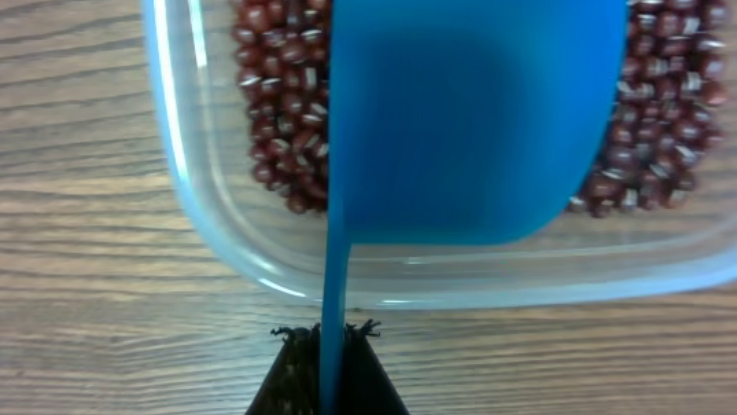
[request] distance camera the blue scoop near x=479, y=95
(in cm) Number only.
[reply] 15.6
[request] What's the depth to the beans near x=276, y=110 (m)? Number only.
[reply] 0.158
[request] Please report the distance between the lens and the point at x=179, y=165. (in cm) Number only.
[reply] 17.0
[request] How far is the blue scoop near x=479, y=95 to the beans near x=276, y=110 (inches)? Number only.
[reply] 2.8
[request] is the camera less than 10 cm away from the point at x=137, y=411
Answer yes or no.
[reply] no
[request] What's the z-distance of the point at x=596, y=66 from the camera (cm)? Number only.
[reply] 15.3
